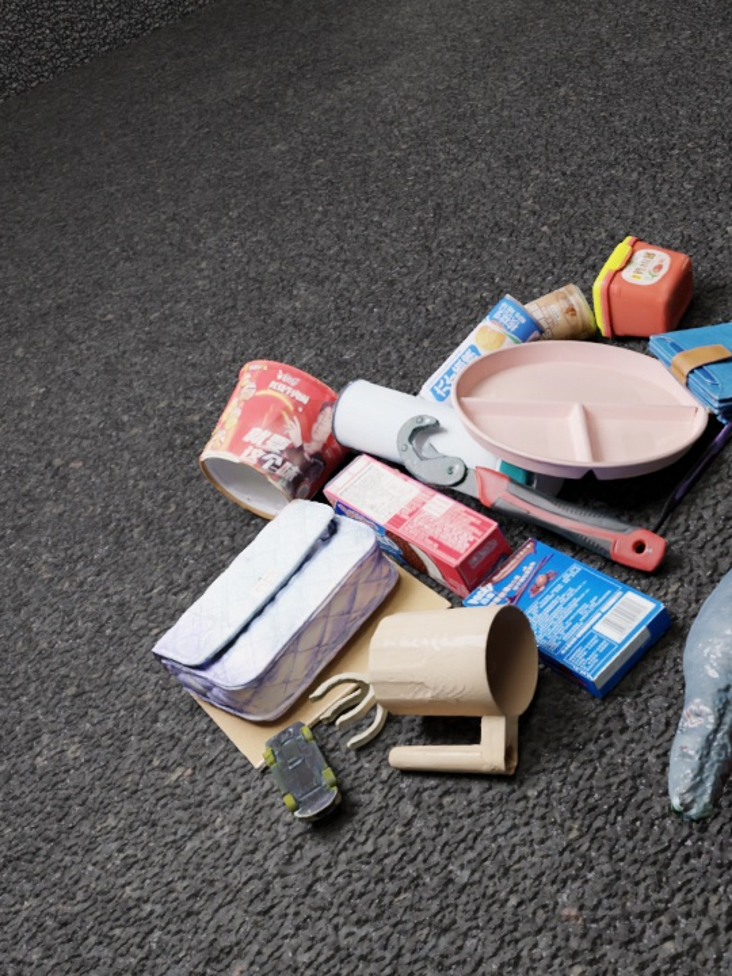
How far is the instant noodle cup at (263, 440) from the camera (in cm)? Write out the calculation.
Edges: (310, 375), (246, 509)
Real span across the line of sight ≈ 14.6 cm
Apparent span = √((310 - 246)² + (509 - 375)²) = 148 px
Focal length ≈ 1240 px
Distance = focal length × real span / apparent span = 1240 × 14.6 / 148 = 122.3 cm
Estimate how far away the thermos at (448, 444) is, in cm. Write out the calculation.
Edges: (339, 394), (554, 494)
Real span across the line of sight ≈ 21.9 cm
Apparent span = √((554 - 339)² + (494 - 394)²) = 237 px
Distance = focal length × real span / apparent span = 1240 × 21.9 / 237 = 114.6 cm
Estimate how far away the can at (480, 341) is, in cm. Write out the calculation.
Edges: (523, 305), (429, 400)
Real span across the line of sight ≈ 13.0 cm
Apparent span = √((523 - 429)² + (400 - 305)²) = 134 px
Distance = focal length × real span / apparent span = 1240 × 13.0 / 134 = 120.3 cm
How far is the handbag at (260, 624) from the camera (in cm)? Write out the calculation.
Edges: (364, 523), (199, 698)
Real span across the line of sight ≈ 20.6 cm
Apparent span = √((364 - 199)² + (698 - 523)²) = 241 px
Distance = focal length × real span / apparent span = 1240 × 20.6 / 241 = 106.0 cm
